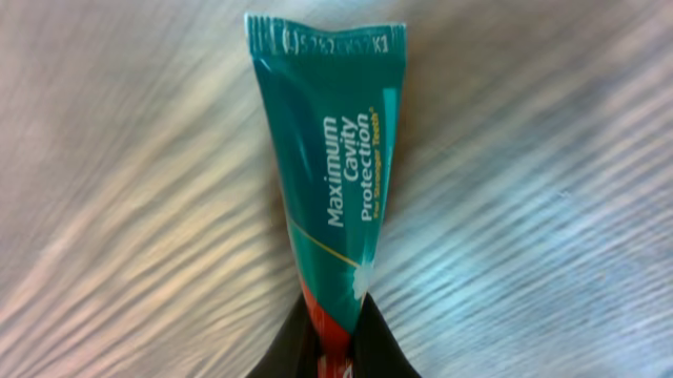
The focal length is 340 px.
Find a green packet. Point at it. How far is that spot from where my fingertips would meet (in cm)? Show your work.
Where the fingertips would meet: pixel (332, 312), depth ≈ 9.5 cm
Green packet: pixel (330, 72), depth ≈ 7.3 cm
Forward = object depth - fingertip depth = 7.3 - 9.5 = -2.2 cm
Right of the fingertips ≈ 0.0 cm
Down from the fingertips ≈ -5.9 cm
Distance = √(forward² + right² + down²) = √((-2.2)² + 0.0² + (-5.9)²) = 6.3 cm
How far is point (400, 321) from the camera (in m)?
0.114
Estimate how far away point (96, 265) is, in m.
0.126
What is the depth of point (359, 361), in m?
0.062
